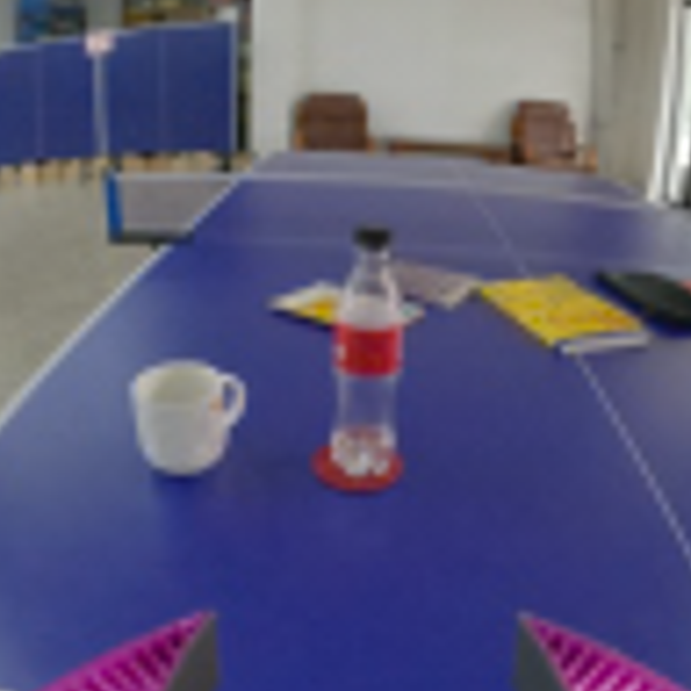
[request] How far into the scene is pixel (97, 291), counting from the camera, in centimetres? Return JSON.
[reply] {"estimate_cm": 326.2}
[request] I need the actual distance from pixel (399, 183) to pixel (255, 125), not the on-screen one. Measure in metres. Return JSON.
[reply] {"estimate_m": 4.361}
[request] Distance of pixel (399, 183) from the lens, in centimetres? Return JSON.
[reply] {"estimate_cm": 208.0}
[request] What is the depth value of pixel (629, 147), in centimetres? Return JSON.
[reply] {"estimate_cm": 616.7}
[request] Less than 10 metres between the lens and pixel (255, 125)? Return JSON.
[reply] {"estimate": true}
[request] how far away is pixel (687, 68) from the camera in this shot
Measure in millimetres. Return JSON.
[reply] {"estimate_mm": 5096}
